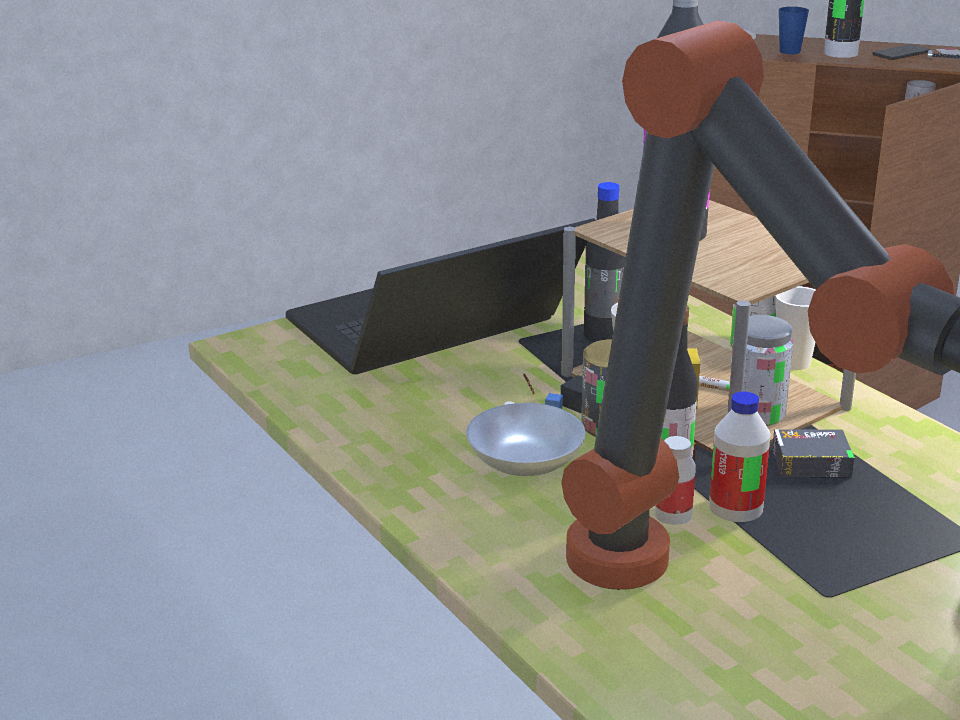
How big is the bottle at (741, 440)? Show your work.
Actual size ≈ 15.4 cm
Edge pixels: (735, 521), (745, 392)
Size in pixels = √((745 − 735)² + (521 − 392)²) = 129 px
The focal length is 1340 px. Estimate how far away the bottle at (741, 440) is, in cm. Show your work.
Distance = focal length × actual size / size in pixels = 1340 × 15.4 / 129 = 160.0 cm
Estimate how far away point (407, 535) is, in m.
1.53
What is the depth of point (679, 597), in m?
1.42
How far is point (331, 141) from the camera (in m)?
4.11
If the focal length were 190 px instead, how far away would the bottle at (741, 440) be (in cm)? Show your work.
Distance = focal length × actual size / size in pixels = 190 × 15.4 / 129 = 22.7 cm
